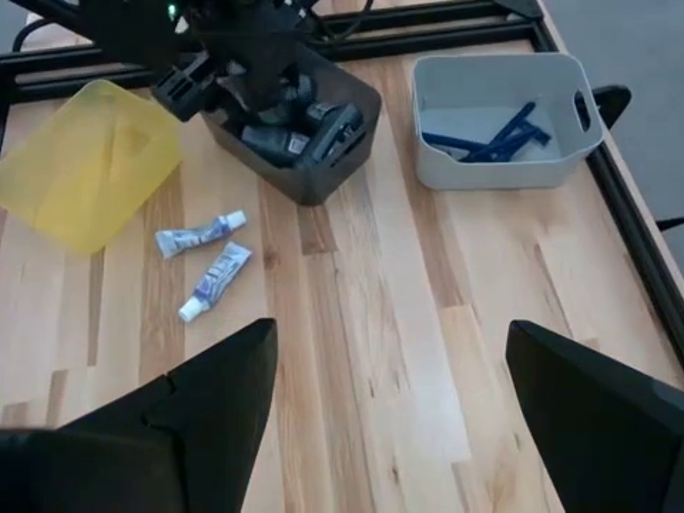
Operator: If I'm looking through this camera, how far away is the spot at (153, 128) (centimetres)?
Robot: 57 centimetres.
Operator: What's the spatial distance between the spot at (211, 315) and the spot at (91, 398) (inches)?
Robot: It comes to 5 inches.
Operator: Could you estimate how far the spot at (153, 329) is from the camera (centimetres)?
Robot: Maybe 49 centimetres.
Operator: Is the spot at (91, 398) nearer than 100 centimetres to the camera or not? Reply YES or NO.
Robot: YES
